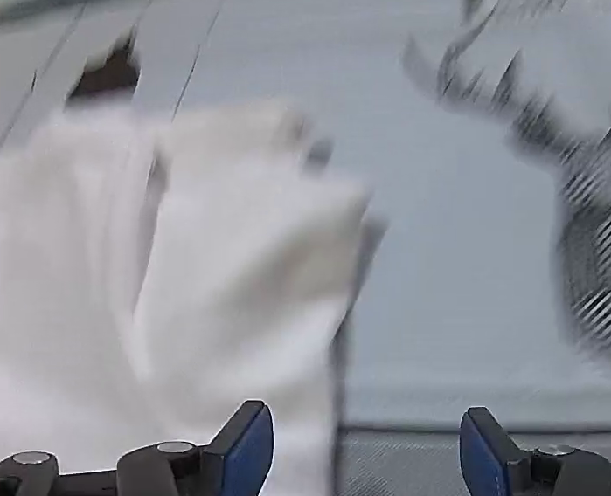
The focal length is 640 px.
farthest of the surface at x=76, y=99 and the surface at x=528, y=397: surface at x=76, y=99
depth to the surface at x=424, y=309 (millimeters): 253
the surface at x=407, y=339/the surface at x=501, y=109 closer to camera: surface at x=407, y=339
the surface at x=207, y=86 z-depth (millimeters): 372
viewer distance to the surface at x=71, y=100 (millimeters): 408
